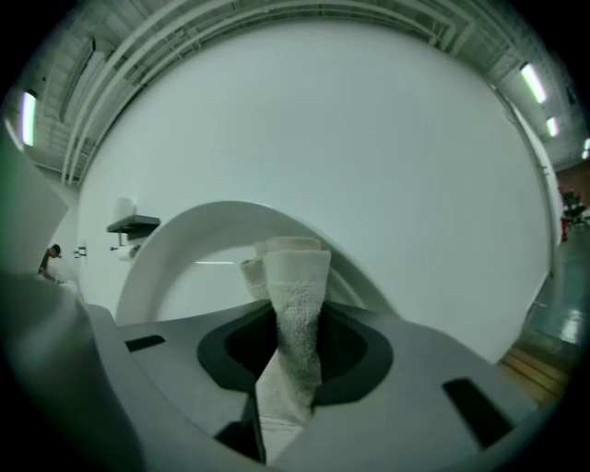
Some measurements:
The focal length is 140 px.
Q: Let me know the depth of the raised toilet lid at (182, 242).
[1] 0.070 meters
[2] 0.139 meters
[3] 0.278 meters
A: 2
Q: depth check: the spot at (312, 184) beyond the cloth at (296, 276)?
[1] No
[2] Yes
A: 2
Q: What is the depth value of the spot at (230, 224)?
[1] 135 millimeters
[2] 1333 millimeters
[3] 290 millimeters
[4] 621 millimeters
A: 1
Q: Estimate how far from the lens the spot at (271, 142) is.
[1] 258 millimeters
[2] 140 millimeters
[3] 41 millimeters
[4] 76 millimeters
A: 1
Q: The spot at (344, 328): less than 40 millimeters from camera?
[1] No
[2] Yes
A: 1
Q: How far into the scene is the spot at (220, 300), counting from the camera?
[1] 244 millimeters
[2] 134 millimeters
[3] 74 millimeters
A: 2
